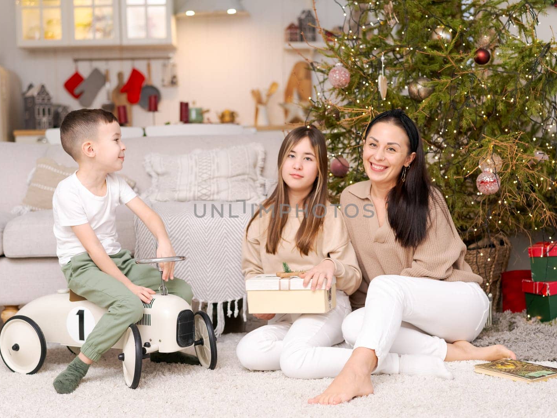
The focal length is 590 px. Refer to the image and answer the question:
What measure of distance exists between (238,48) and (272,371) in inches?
147

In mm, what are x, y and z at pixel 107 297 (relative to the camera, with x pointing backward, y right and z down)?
(-1574, -458, 236)

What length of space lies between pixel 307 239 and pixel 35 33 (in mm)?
3737

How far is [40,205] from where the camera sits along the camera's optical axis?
98.8 inches

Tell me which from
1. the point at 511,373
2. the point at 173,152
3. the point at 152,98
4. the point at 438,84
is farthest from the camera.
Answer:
the point at 152,98

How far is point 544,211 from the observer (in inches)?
81.7

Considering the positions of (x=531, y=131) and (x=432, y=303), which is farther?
(x=531, y=131)

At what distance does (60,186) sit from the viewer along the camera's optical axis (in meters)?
1.68

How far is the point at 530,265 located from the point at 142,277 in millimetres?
1385

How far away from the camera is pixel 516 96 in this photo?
1.97 m

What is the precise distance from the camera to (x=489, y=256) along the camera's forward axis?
2190mm

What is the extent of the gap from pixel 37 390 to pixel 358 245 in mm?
982

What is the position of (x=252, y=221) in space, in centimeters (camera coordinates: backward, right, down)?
(-184, -8, 4)

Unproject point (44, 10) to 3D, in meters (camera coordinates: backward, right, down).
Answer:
(-4.51, -1.79, -1.52)

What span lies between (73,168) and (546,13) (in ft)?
6.66

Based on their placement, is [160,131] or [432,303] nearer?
[432,303]

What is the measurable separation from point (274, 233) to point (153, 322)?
17.5 inches

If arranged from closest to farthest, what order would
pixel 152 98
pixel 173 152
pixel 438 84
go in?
pixel 438 84 → pixel 173 152 → pixel 152 98

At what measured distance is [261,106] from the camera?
15.9ft

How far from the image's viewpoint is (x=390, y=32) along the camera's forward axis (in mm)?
2239

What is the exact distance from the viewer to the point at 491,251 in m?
2.21

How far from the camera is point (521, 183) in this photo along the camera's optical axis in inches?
79.8
